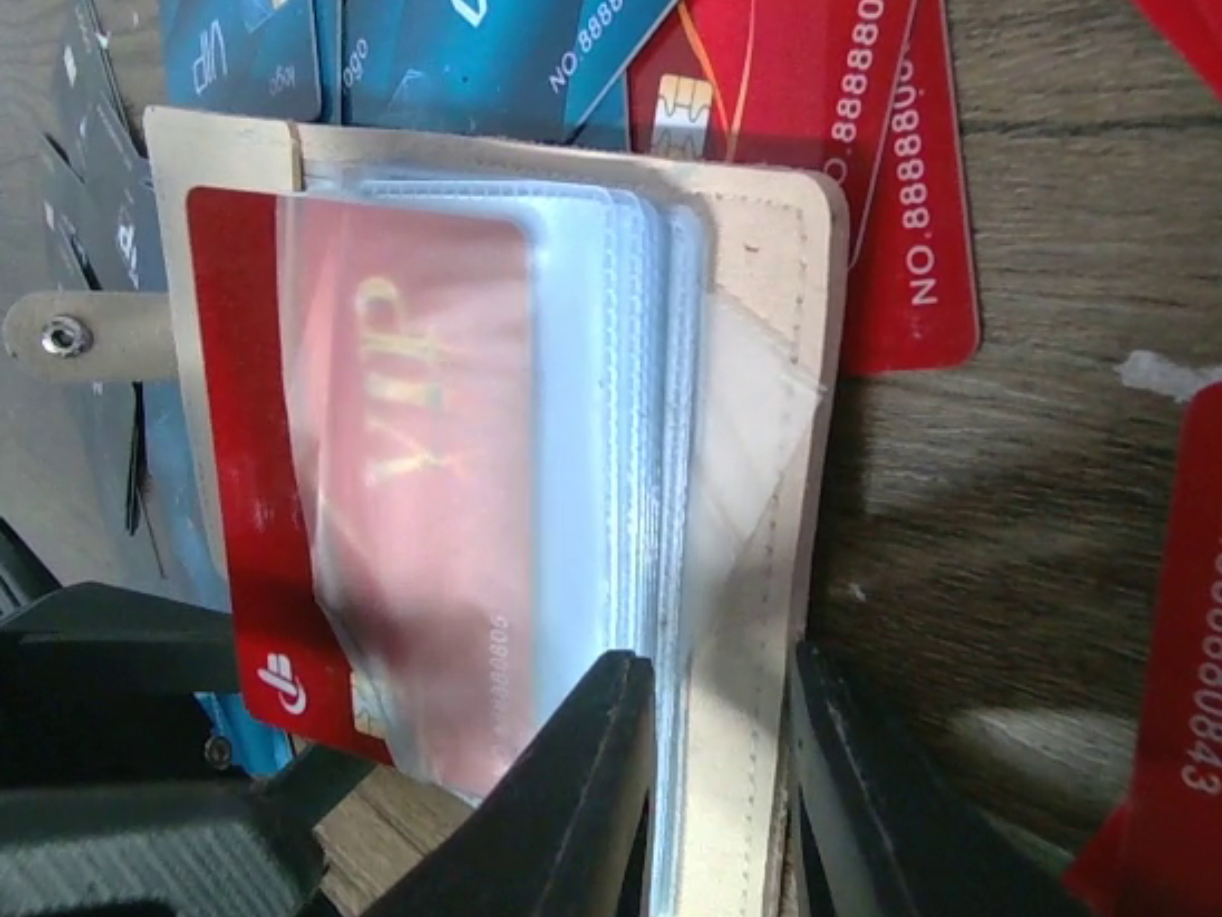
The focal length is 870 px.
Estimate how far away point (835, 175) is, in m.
0.085
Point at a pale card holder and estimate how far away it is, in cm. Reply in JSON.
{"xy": [774, 219], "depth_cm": 8.3}
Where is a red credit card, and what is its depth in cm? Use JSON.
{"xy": [915, 315], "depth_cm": 8.2}
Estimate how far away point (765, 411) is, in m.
0.087
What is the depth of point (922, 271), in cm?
8.1
